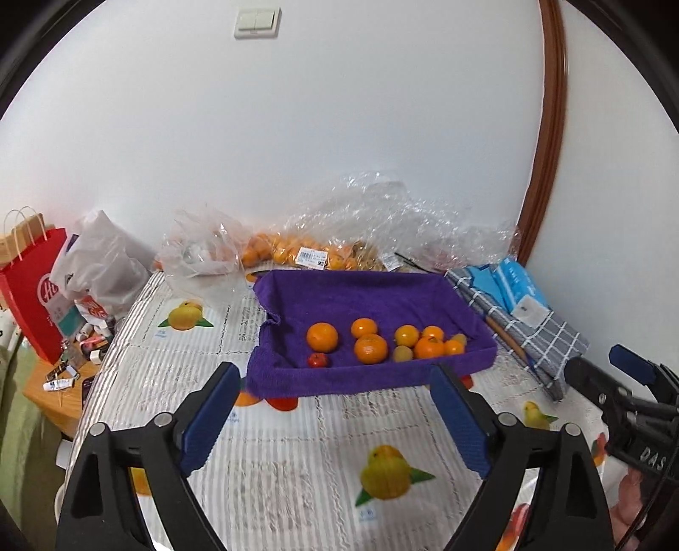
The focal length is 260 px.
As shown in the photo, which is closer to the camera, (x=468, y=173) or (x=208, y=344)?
(x=208, y=344)

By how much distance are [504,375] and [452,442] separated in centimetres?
16.4

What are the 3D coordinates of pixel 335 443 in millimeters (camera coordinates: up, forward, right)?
(-155, 239, 0)

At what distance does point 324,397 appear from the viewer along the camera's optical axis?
0.287 metres

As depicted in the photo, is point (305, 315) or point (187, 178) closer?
point (305, 315)

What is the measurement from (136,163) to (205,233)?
13.36 inches

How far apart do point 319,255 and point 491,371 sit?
37.2 cm

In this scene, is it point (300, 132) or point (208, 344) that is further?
point (300, 132)

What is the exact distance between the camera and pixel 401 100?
1.435 ft

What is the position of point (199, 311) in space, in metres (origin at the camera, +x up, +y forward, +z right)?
(-0.026, 0.368, -0.212)

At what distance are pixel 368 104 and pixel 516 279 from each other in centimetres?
47.4

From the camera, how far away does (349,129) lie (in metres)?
0.466

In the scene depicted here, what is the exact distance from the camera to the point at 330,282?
44.7cm

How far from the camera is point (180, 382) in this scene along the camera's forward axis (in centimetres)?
26.4

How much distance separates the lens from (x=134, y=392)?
232 mm

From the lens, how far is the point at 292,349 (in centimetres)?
33.3

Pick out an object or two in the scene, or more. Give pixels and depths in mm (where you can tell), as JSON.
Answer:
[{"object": "purple towel", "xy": [340, 297], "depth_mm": 444}, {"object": "white plastic bag", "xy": [102, 259]}, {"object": "red paper bag", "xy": [30, 293]}]

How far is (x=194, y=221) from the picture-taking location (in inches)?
12.93
